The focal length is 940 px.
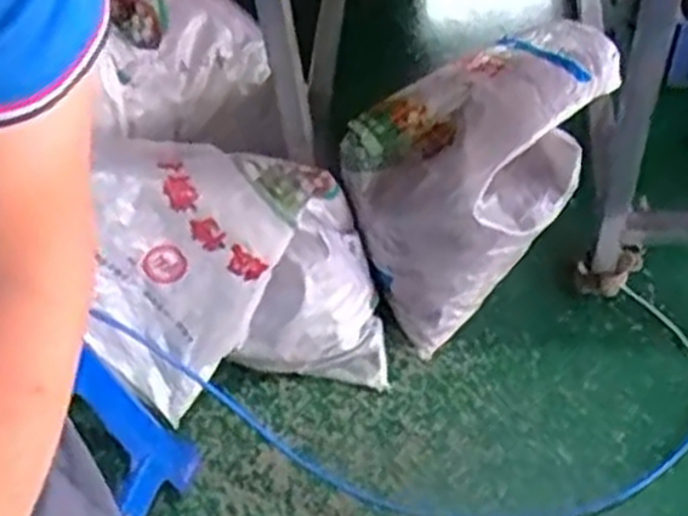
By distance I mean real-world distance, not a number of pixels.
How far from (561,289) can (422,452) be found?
1.272 ft

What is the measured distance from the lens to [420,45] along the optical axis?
6.895 feet

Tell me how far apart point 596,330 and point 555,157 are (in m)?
0.31

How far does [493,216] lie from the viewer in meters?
1.41

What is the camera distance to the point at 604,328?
1.57 m

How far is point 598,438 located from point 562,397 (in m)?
0.10

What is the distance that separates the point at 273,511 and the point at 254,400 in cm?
19.6

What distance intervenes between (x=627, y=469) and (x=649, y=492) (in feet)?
0.18

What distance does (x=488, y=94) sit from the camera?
5.055ft

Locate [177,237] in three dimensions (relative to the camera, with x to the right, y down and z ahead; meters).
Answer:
(-0.234, -0.029, 1.369)

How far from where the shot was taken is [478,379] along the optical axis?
4.948 feet

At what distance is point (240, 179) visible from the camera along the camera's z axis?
4.651 feet

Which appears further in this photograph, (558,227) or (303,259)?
(558,227)

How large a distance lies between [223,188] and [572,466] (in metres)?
0.67

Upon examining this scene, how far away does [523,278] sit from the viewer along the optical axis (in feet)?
5.29

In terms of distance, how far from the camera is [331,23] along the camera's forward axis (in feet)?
6.33

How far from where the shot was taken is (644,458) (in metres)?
1.41

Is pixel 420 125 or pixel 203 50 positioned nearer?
pixel 420 125

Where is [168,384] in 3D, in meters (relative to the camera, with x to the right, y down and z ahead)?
(-0.267, 0.193, 1.469)

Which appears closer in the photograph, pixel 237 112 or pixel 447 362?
pixel 447 362

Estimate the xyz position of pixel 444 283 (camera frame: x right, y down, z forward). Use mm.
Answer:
(160, 40, 1486)
